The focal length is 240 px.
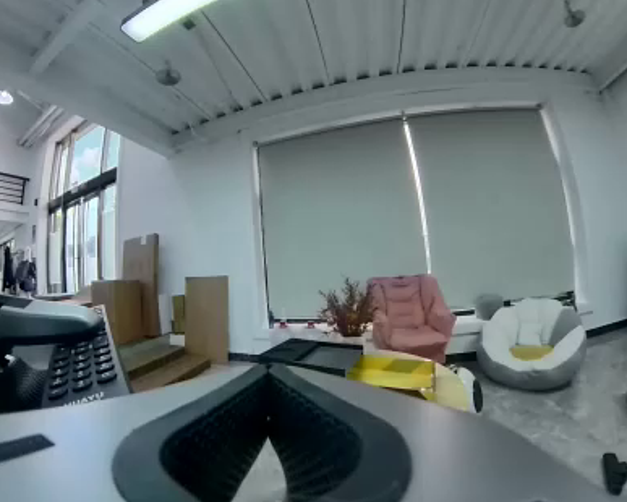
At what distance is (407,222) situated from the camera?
2.41 meters

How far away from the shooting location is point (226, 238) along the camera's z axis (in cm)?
261.5

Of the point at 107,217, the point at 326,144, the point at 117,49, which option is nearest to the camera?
the point at 117,49

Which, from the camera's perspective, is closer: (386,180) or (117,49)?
(117,49)

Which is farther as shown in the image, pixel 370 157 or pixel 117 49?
pixel 370 157

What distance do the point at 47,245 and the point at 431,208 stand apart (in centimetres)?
805.9

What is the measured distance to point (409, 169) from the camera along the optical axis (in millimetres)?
2423

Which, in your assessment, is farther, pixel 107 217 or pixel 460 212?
pixel 107 217

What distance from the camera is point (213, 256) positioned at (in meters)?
2.63

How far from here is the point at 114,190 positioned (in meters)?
3.51

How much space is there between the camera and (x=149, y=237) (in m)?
2.59

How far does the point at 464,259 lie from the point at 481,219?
43.8 cm

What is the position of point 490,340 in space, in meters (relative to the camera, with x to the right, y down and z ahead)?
(1.433, 0.704, 1.752)

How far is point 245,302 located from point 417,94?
2822mm

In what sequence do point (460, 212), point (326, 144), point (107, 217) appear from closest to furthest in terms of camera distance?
point (460, 212)
point (326, 144)
point (107, 217)

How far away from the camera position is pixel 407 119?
244.0 cm

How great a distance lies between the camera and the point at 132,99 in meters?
1.90

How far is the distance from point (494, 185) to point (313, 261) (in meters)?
2.03

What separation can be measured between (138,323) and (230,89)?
282.3cm

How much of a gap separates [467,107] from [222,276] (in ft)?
10.59

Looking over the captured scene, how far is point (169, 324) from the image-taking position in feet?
8.61

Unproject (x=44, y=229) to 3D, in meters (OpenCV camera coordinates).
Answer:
(-6.770, -0.576, 4.013)

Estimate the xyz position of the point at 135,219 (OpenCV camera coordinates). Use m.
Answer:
(-2.540, -0.465, 2.940)
